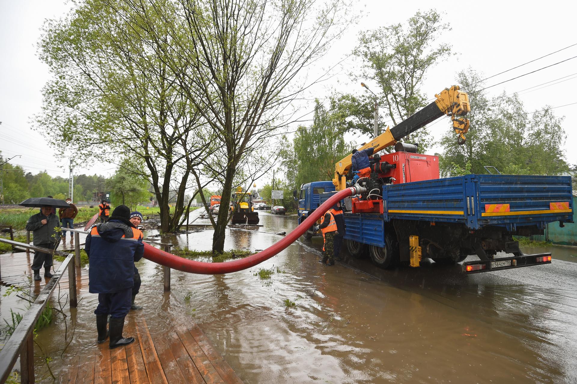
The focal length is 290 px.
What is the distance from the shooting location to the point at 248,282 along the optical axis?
6270mm

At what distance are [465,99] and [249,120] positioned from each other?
17.4 feet

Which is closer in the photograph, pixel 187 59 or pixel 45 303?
pixel 45 303

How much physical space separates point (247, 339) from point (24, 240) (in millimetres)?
11999

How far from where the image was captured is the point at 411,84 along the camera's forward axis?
19.8 meters

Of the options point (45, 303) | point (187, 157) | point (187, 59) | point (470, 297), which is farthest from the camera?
point (187, 157)

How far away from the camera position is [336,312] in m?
4.50

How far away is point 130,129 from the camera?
10414 millimetres

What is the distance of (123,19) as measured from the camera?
24.3 feet

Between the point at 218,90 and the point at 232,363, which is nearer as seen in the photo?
the point at 232,363

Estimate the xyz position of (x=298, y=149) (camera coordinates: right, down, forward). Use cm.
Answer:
(98, -425, 2969)

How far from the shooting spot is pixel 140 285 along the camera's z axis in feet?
19.3

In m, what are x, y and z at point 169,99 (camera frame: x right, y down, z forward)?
(-4.56, -3.57, 11.34)

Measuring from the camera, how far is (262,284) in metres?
6.11

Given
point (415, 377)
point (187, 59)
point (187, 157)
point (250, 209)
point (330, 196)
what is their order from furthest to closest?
point (250, 209)
point (330, 196)
point (187, 157)
point (187, 59)
point (415, 377)

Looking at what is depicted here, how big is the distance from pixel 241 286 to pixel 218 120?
4.56 metres

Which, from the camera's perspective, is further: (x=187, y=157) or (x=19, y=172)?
(x=19, y=172)

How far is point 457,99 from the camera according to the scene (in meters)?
6.09

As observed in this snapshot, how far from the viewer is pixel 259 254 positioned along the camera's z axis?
16.5 feet

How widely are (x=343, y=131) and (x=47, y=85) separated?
1849 cm

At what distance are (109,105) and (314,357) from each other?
34.2 ft

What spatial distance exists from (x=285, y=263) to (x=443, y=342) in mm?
5205

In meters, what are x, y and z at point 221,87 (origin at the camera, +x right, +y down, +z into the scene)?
(-1.75, -2.71, 7.68)
